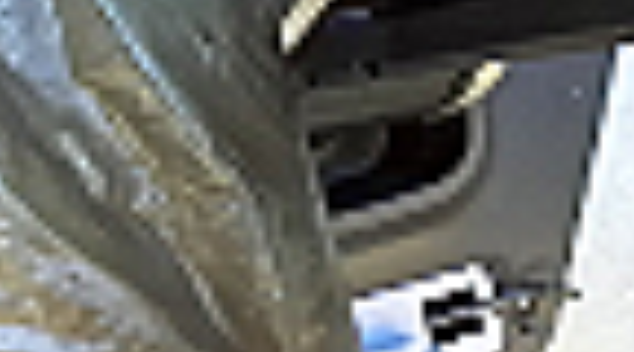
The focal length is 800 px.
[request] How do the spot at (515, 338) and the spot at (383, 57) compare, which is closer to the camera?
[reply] The spot at (383, 57)
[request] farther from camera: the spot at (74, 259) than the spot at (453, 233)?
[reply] No
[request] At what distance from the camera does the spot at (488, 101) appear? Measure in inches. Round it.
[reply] 21 inches
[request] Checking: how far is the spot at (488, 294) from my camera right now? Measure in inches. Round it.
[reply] 21 inches
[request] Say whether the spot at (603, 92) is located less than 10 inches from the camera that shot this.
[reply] No
